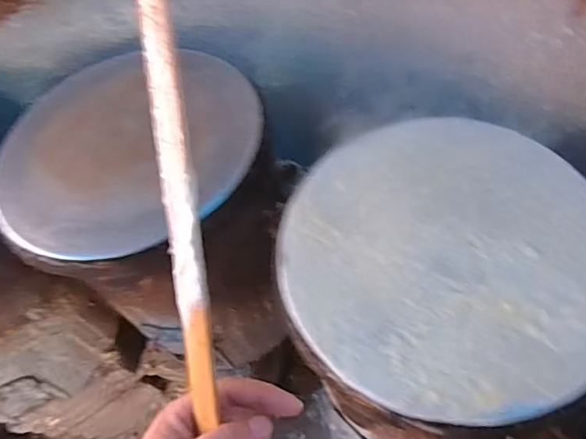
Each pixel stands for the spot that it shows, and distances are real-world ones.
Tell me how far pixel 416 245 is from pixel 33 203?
494 mm

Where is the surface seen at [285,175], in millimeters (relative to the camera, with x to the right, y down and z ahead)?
(-11, -70, 789)

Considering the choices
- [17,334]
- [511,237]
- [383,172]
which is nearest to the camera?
[511,237]

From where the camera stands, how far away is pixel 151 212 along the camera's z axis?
0.662 m

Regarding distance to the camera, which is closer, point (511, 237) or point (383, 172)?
point (511, 237)

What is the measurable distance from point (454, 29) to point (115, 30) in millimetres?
594

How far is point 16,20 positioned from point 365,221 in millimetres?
708

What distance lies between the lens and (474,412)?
1.523 feet

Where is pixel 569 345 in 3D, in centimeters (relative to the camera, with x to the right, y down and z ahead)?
(27.0, 12.3, 47.5)

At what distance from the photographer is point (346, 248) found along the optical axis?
55.9cm

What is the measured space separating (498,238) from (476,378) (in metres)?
0.157

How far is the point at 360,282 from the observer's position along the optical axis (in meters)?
0.537

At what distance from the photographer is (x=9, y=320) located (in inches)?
32.50

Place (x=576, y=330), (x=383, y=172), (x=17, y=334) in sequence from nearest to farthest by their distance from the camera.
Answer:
(x=576, y=330) → (x=383, y=172) → (x=17, y=334)

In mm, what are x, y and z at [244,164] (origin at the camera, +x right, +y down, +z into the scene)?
(-62, -73, 651)

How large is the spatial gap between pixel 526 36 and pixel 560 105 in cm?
16.6

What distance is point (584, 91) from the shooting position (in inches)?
33.33

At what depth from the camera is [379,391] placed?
48.3cm

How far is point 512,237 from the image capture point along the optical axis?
0.543 metres

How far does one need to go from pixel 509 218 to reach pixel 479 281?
9.0 centimetres

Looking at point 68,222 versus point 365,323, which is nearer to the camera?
point 365,323

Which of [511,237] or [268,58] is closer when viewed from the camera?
[511,237]

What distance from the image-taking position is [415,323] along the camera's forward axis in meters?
0.508
